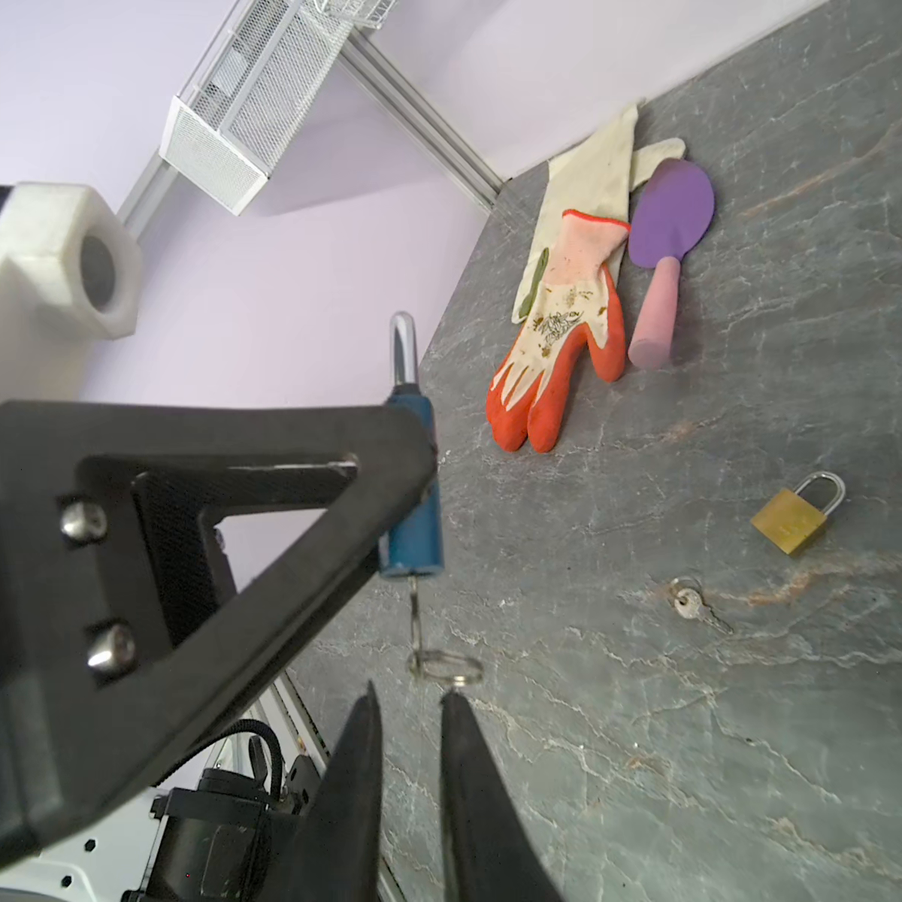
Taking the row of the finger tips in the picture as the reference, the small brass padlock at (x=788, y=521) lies above it.
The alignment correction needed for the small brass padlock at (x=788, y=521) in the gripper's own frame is 19.2 cm to the right and 6.3 cm down.
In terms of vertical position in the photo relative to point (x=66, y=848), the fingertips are further up.
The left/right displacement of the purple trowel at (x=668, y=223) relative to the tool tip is 22.1 cm to the right.
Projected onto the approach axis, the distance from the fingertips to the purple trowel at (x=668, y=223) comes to 38.7 cm.
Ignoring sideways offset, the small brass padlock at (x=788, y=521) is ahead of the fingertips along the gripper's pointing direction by 14.4 cm.
